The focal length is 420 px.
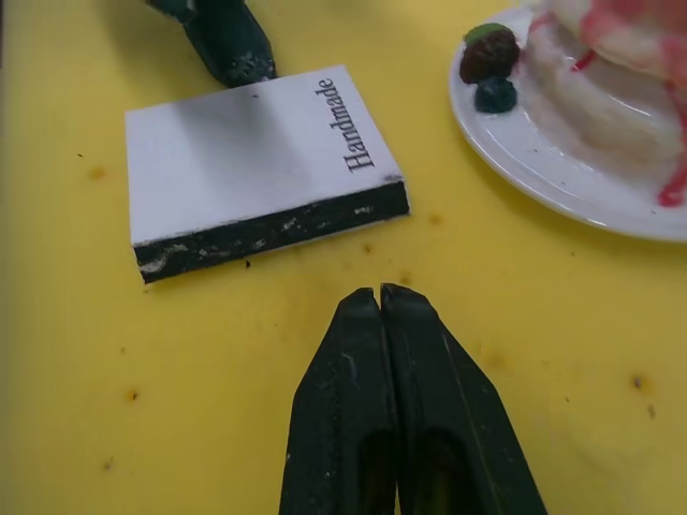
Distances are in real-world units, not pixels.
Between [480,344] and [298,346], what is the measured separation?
49mm

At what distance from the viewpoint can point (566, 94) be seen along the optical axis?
0.120 meters

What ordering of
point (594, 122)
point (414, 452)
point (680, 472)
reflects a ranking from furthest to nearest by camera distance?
point (594, 122) > point (680, 472) > point (414, 452)

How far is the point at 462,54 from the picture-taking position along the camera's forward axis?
0.491 feet

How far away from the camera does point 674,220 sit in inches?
4.56

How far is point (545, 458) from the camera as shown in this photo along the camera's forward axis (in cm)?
9.8

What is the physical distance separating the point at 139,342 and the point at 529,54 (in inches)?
5.87

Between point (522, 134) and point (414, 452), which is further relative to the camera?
point (522, 134)

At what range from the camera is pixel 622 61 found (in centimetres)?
10.4

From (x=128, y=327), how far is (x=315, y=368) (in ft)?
0.251

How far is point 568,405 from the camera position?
10.4 centimetres

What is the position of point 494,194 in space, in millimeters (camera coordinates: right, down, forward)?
(50, -20, 138)

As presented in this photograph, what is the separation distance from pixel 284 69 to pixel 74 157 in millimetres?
89

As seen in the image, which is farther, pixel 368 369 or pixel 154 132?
pixel 154 132

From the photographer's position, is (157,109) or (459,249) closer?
(459,249)

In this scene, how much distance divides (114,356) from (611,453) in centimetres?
13.1

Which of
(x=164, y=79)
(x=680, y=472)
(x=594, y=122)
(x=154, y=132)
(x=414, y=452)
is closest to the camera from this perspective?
(x=414, y=452)

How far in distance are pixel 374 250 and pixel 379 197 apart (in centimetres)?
1.6

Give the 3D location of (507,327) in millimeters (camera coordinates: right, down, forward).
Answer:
(45, 20, 115)

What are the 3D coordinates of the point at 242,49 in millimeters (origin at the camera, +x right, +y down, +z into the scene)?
(-39, -80, 161)

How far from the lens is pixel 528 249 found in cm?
12.7

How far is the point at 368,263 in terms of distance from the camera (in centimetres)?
12.7

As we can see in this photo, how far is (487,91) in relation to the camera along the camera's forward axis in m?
0.138
